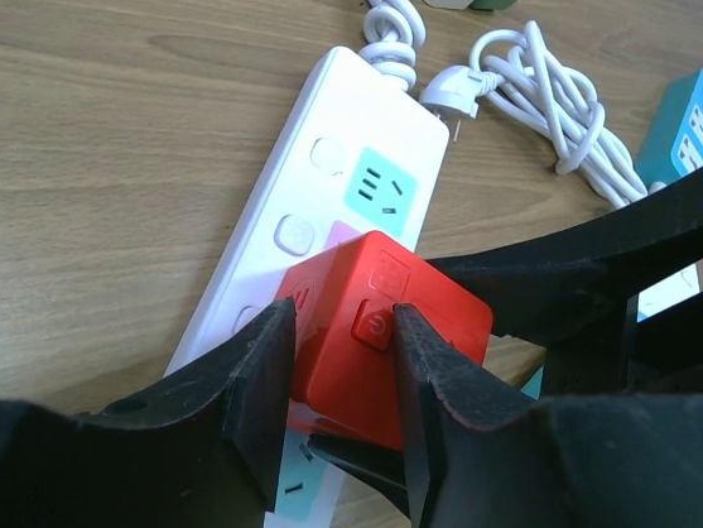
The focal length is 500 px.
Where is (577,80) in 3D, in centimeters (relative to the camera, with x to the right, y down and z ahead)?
(15.5, -12.6, 33.2)

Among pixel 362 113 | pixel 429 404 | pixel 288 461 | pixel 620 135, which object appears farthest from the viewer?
pixel 620 135

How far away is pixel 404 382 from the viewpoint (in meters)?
0.114

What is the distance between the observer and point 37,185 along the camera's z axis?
0.186 meters

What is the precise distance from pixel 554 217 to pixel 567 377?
0.653 feet

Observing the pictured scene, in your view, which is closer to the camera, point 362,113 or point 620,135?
point 362,113

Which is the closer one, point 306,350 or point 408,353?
point 408,353

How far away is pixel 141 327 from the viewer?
0.642 ft

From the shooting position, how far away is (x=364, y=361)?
14.1 cm

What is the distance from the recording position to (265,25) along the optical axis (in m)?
0.251

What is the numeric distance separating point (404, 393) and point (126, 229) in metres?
0.140

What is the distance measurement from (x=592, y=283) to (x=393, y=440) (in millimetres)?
77

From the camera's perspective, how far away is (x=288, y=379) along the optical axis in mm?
137

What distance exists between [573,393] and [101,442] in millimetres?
161

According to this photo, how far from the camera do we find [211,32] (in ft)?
0.769

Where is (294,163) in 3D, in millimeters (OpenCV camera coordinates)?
(-24, -42, 209)

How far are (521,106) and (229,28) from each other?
19.1cm

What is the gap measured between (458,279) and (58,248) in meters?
0.148

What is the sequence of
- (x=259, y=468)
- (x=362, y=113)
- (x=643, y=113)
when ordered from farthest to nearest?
(x=643, y=113)
(x=362, y=113)
(x=259, y=468)

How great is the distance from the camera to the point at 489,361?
0.949 feet

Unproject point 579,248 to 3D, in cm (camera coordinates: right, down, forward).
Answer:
(6.9, -0.5, 14.6)

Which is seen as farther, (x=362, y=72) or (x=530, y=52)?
(x=530, y=52)

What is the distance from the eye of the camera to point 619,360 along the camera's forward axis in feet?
0.488
